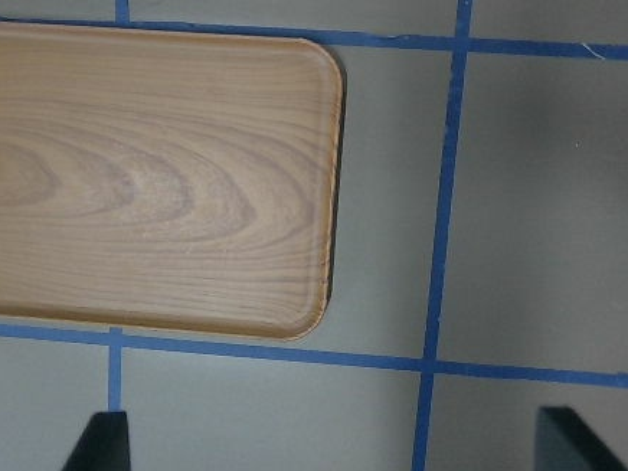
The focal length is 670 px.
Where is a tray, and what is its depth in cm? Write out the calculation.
Pixel: (136, 177)
Edge pixels: (118, 322), (135, 30)
Size in the image = √((135 - 118)² + (322 - 30)²) = 292 px
True size ≈ 22.4 cm
Depth = focal length · true size / size in the image = 670 · 22.4 / 292 = 51.4 cm
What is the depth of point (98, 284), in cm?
51.9
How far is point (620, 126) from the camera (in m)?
0.474
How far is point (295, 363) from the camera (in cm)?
51.9
